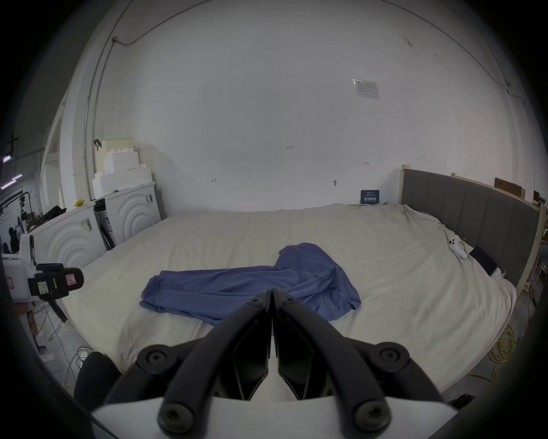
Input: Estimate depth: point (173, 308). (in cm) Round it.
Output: Roughly 35 cm
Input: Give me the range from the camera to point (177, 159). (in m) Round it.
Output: Roughly 1.25 m
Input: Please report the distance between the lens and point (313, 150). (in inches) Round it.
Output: Roughly 45 in
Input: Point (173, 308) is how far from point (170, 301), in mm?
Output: Roughly 30 mm
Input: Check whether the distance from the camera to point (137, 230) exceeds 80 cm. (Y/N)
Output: Y
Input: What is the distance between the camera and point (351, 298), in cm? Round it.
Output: Roughly 36 cm
